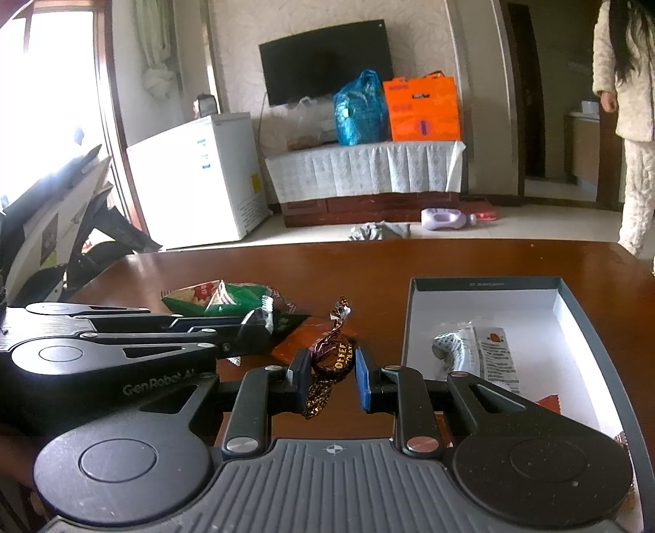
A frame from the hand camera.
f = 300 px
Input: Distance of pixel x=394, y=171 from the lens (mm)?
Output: Somewhere near 1702 mm.
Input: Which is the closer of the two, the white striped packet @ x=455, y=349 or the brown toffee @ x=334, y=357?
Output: the brown toffee
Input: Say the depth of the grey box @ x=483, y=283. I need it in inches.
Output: That's 11.0 in.
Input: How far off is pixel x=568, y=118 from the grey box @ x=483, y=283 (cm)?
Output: Looks like 362.7 cm.
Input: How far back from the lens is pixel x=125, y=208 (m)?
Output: 1.954 m, roughly.
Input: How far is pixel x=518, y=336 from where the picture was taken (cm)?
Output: Close to 25.5 cm.
